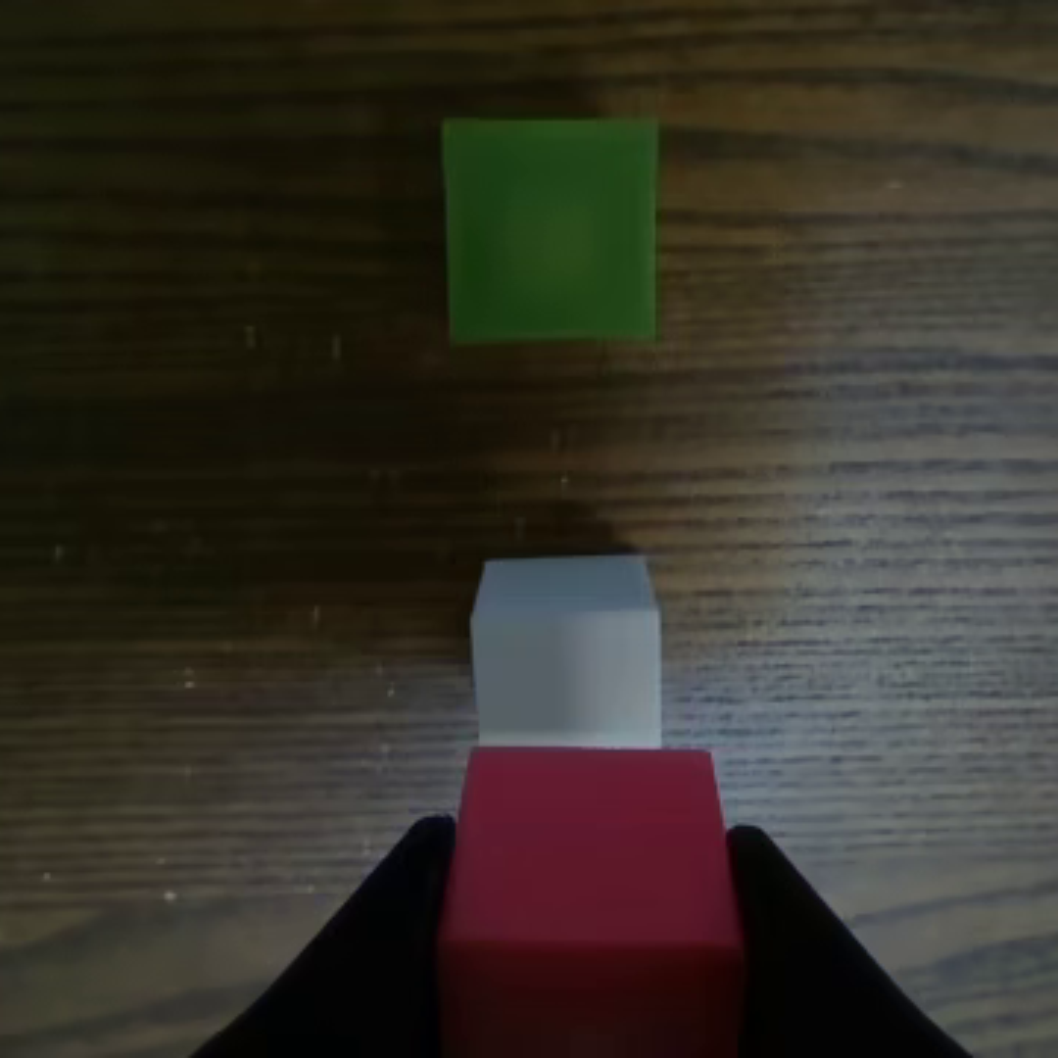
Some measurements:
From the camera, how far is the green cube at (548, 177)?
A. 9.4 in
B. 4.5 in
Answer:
B
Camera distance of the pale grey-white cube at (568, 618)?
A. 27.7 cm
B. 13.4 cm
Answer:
B
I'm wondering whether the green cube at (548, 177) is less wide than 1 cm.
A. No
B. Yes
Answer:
A
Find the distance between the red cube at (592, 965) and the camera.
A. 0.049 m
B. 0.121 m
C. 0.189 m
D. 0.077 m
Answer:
D
